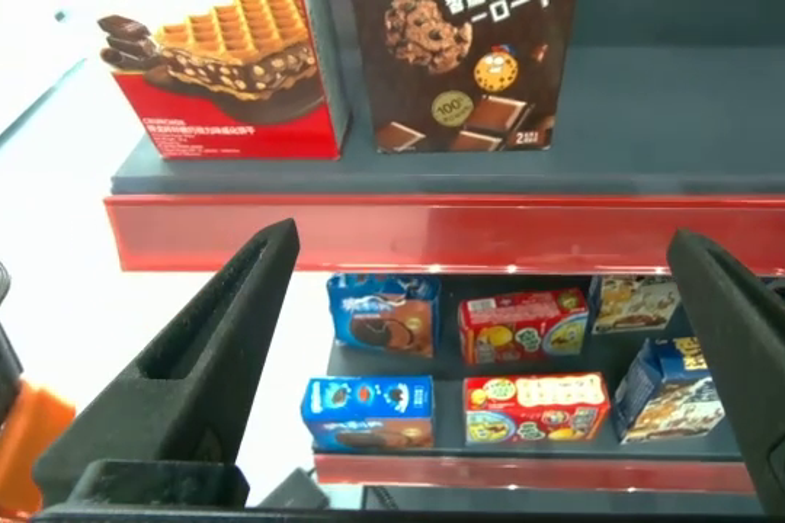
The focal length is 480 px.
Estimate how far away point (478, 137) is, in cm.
23.2
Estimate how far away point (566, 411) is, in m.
0.482
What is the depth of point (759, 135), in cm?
24.5
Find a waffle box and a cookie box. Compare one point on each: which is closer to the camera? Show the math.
Waffle box: pixel (463, 57), depth ~ 20.2 cm
Cookie box: pixel (365, 413), depth ~ 46.0 cm
Depths: 20.2 < 46.0
Closer: waffle box
